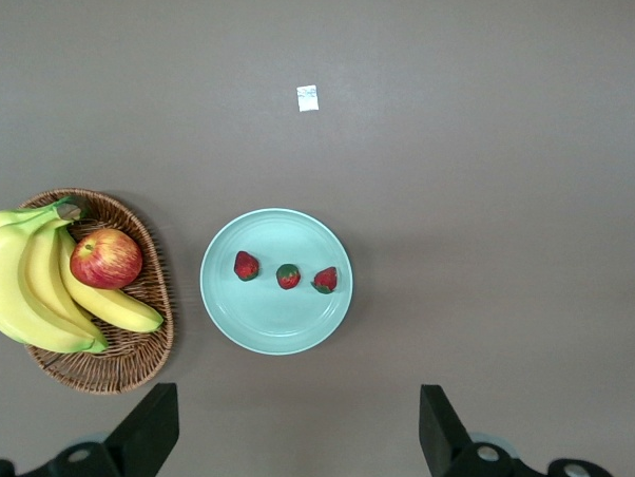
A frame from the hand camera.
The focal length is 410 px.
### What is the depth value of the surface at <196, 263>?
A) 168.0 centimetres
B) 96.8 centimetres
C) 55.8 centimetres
C) 55.8 centimetres

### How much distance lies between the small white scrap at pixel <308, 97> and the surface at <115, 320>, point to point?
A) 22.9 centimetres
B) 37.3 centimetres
B) 37.3 centimetres

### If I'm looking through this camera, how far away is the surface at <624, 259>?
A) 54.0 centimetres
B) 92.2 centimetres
A) 54.0 centimetres

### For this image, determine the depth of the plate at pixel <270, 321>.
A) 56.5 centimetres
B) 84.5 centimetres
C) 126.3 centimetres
A) 56.5 centimetres

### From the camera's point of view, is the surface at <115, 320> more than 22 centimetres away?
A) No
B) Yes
B) Yes

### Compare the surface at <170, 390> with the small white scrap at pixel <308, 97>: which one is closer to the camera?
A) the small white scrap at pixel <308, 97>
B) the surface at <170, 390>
B) the surface at <170, 390>

